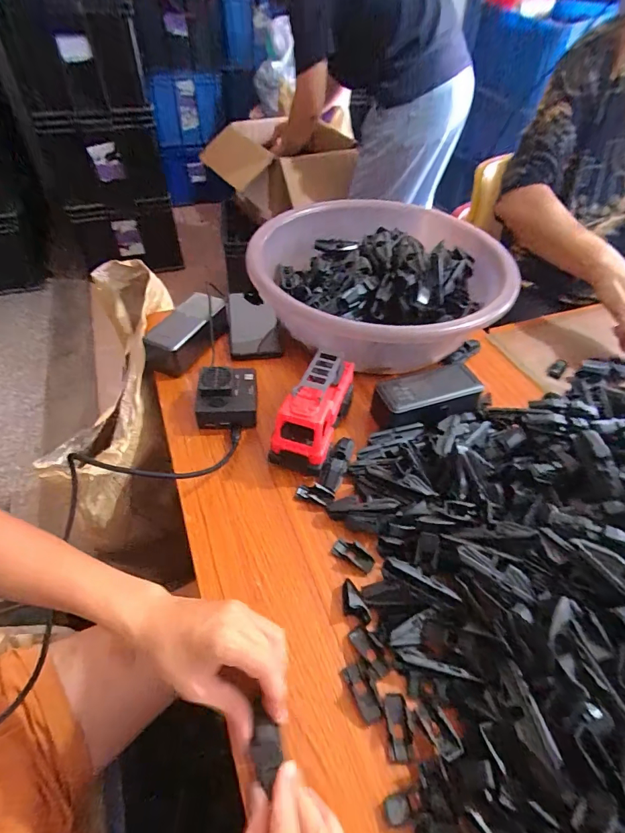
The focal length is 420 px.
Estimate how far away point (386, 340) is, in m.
0.552
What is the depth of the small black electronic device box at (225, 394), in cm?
51.1
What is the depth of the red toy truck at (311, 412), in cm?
47.4
